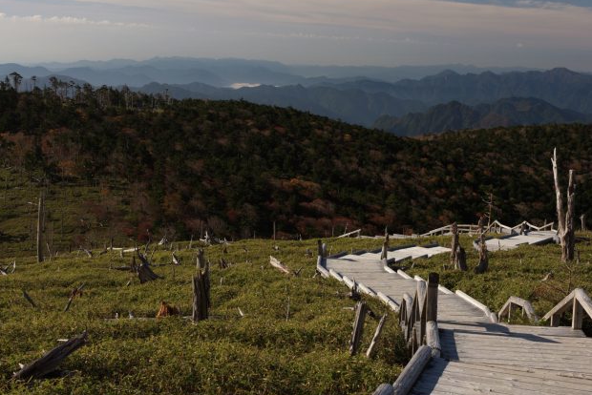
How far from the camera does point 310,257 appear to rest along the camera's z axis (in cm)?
3041

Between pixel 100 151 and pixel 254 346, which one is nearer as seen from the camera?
pixel 254 346

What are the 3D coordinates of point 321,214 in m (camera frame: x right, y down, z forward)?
(2.83, 1.87, 64.19)

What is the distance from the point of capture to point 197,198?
213ft

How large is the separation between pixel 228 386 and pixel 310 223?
51353 millimetres

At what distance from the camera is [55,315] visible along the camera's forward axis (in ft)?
56.3

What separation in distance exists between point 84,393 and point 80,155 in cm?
6983

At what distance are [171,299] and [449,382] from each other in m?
13.8

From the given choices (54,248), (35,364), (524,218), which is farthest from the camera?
(524,218)

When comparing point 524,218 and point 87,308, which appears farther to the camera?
point 524,218

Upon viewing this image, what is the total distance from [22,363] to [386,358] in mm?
7545

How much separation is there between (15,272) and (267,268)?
620 inches

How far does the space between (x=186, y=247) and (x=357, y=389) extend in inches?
1223

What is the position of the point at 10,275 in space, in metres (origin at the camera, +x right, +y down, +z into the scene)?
(-15.11, 4.13, 30.23)

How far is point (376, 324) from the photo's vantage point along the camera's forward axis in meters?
15.4

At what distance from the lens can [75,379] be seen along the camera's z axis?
10588 mm

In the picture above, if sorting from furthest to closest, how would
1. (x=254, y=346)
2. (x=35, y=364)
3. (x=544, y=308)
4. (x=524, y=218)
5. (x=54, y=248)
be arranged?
1. (x=524, y=218)
2. (x=54, y=248)
3. (x=544, y=308)
4. (x=254, y=346)
5. (x=35, y=364)

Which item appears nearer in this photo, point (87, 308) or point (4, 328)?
point (4, 328)

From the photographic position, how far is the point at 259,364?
11411 mm

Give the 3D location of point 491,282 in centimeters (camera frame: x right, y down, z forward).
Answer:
(717, 314, 2113)

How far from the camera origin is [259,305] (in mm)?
18926

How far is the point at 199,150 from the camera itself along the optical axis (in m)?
78.6

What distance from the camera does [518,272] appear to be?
23131 mm
